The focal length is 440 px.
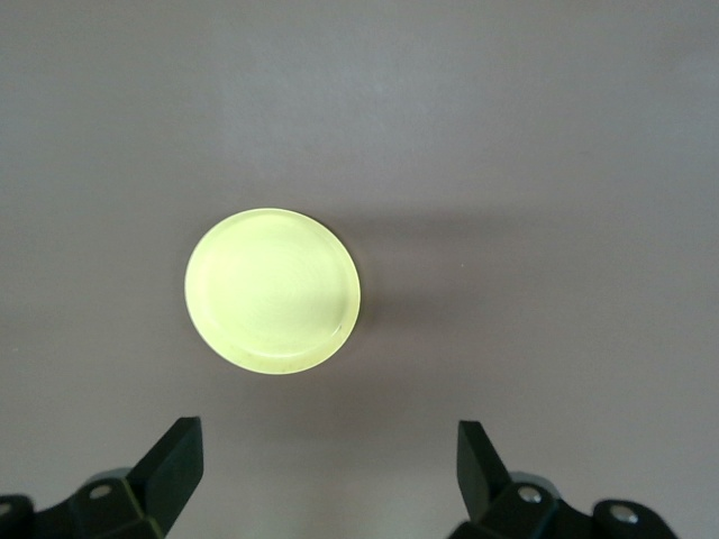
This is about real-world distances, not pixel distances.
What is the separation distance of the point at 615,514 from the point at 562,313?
0.424 metres

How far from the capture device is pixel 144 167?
442mm

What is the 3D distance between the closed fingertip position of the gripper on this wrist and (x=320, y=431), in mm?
389

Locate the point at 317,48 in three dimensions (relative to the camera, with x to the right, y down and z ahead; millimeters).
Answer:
(-43, -212, 411)

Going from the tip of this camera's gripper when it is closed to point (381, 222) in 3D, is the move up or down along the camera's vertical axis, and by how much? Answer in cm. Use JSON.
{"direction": "up", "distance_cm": 11.1}

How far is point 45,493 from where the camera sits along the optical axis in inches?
21.70

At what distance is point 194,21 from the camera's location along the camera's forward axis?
405 millimetres

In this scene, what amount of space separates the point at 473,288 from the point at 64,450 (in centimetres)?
53.5

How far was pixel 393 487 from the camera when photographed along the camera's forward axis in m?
0.548

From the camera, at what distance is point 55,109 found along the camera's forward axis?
1.398ft

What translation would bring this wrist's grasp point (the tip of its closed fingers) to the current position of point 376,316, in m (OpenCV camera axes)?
(0.027, -0.010, 0.322)

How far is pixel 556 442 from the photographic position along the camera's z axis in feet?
1.734

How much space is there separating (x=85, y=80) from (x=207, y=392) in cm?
35.3

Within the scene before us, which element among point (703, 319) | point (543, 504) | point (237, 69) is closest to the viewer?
point (543, 504)

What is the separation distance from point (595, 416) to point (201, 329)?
0.473 meters

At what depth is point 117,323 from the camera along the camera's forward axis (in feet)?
1.602

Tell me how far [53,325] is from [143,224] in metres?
0.166

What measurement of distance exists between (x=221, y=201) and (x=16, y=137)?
212mm

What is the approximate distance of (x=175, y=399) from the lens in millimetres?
514

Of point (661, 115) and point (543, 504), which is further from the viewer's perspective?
point (661, 115)

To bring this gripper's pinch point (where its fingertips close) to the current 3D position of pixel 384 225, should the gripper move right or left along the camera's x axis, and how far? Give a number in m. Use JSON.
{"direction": "right", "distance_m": 0.034}

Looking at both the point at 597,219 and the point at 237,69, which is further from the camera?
the point at 597,219

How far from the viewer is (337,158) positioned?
43.9cm

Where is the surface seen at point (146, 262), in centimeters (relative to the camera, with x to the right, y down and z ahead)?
(-23.4, -1.0, 46.9)

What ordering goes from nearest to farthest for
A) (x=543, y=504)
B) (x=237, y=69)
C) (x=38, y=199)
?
(x=543, y=504), (x=237, y=69), (x=38, y=199)

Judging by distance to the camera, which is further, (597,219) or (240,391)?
(240,391)

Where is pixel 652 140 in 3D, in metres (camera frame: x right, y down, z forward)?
(0.292, -0.132, 0.434)
